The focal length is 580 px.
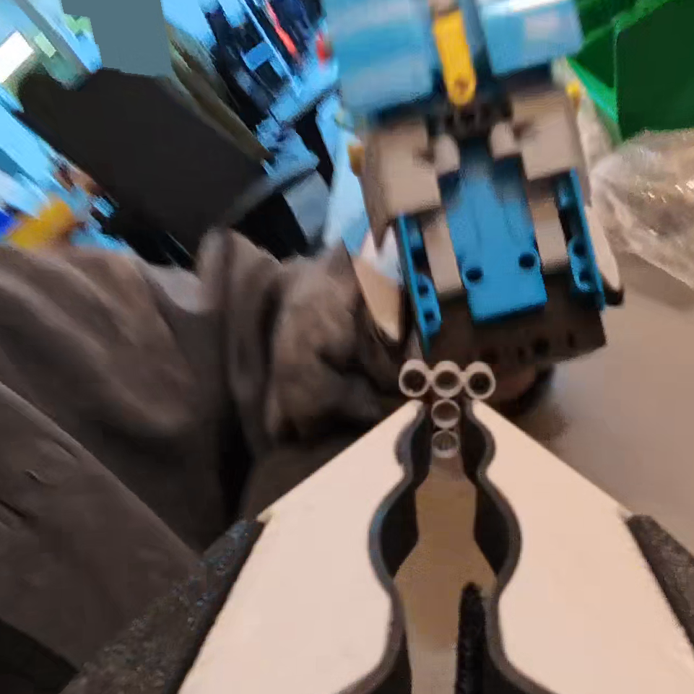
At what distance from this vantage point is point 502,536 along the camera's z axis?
9.1cm

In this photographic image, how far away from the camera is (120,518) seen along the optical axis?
36.2cm

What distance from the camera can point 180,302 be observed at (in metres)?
0.493

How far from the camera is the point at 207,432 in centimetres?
46.6

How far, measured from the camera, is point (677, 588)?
2.71 inches

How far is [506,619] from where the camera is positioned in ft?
0.225
